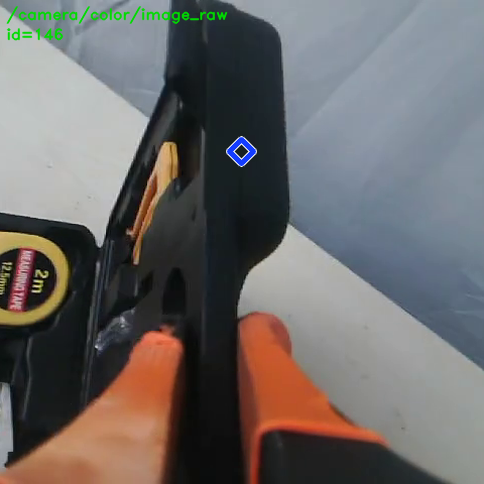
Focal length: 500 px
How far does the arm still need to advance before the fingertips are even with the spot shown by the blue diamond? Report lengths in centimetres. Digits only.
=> 1.4
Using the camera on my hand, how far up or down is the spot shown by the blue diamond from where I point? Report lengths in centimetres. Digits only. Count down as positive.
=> -4.6
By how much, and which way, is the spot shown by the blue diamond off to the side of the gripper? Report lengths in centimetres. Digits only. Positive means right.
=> 0.7
